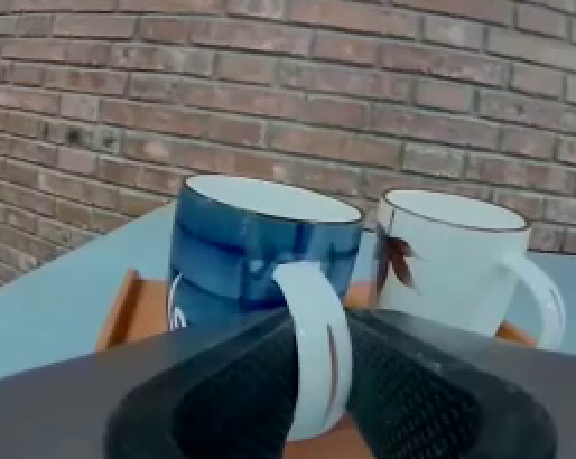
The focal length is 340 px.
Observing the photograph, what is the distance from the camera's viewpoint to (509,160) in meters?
0.525

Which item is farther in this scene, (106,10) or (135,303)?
(106,10)

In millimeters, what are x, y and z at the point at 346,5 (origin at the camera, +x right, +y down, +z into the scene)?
(98, -380, 488)

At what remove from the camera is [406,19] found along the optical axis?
0.479m

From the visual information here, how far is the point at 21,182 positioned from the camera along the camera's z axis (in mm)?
705

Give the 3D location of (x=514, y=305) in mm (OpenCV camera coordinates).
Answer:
(283, 109, 386)

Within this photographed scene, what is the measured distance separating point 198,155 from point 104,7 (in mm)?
377

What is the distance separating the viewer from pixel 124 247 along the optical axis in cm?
41.7

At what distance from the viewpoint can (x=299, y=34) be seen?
516mm

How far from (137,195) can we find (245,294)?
61.7 centimetres

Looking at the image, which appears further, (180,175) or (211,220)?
(180,175)

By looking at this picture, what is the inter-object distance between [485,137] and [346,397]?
1.850 ft

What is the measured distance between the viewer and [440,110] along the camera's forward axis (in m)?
0.521

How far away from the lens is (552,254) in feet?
1.822

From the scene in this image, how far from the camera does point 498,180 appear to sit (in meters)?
0.539

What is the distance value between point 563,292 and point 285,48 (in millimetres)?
595

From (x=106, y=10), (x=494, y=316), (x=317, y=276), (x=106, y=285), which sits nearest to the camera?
(x=317, y=276)
